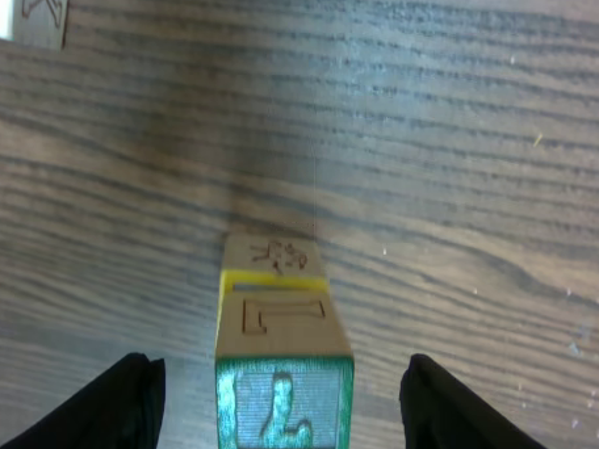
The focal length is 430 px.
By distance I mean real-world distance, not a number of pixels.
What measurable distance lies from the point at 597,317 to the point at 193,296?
149mm

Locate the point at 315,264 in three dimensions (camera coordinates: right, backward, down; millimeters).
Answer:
(5, -127, 12)

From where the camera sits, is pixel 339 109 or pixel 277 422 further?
pixel 339 109

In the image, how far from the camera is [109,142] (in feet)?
0.422

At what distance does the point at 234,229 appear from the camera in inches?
5.55

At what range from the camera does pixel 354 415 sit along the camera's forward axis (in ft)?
0.553

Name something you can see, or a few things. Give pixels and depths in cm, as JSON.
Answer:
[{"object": "bench", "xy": [530, 163], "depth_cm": 14.4}]

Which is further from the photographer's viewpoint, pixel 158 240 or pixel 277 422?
pixel 158 240

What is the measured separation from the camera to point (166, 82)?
12.5cm

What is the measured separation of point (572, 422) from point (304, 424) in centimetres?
14.6

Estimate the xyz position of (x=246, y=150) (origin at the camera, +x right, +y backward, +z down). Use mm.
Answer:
(-17, -134, -23)

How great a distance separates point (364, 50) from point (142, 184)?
0.262 ft

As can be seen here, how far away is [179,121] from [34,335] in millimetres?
93

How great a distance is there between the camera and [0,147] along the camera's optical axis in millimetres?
126

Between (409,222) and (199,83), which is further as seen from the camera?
(409,222)

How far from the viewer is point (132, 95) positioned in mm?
125

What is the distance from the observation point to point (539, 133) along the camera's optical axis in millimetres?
142

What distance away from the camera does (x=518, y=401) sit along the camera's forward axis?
0.174 metres
